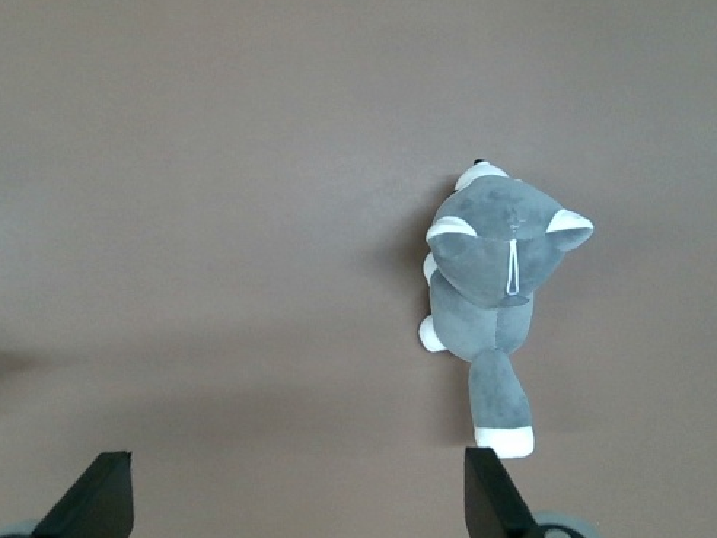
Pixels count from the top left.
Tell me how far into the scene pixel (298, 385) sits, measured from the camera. 62.0 cm
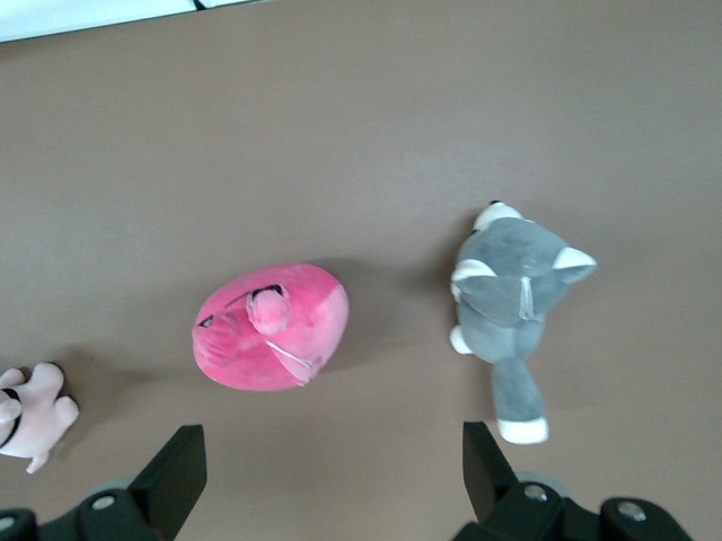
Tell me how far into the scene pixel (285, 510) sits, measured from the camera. 63.2 cm
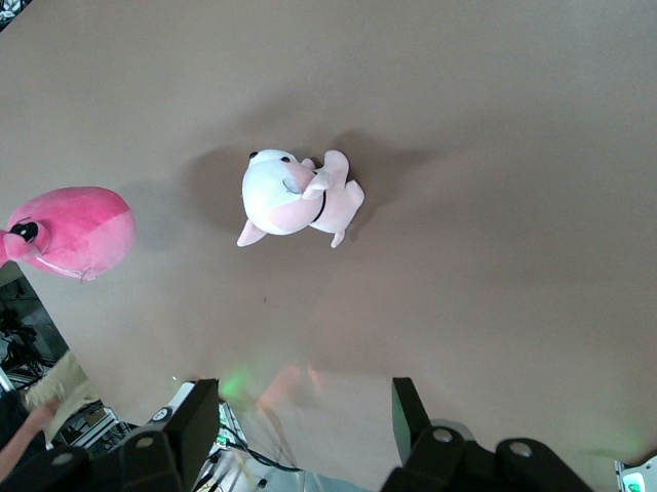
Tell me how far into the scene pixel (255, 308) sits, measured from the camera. 84.6 cm
